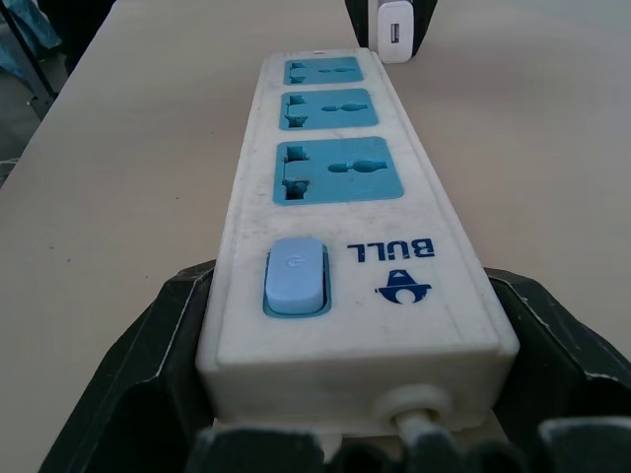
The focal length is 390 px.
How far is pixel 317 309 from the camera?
0.070 m

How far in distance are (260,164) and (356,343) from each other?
64 mm

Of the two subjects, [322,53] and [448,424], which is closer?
[448,424]

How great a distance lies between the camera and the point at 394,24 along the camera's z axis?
0.242m

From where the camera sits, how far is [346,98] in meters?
0.143

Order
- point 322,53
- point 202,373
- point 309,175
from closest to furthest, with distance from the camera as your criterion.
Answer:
point 202,373
point 309,175
point 322,53

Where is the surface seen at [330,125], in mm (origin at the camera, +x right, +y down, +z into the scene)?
(7, -36, 126)

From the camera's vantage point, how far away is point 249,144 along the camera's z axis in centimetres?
12.1

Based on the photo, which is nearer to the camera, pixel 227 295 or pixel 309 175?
pixel 227 295

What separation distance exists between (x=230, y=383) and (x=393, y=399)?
0.028 meters

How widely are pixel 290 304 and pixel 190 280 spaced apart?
0.86 inches

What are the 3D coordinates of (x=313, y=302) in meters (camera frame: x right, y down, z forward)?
(0.000, 0.012, 0.069)

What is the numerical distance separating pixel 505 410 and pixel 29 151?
24.1 cm

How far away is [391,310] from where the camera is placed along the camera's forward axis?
0.069 meters

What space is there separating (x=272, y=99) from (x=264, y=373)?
11.2 centimetres

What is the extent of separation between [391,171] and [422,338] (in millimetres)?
52

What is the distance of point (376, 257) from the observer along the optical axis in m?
0.078

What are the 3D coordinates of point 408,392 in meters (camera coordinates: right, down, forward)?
(0.017, 0.027, 0.067)

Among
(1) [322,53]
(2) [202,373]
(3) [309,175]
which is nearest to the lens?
(2) [202,373]

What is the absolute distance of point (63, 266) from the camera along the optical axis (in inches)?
5.37

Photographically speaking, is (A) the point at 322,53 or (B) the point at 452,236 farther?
(A) the point at 322,53

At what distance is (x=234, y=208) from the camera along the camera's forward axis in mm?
95

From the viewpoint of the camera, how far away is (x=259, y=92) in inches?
6.06
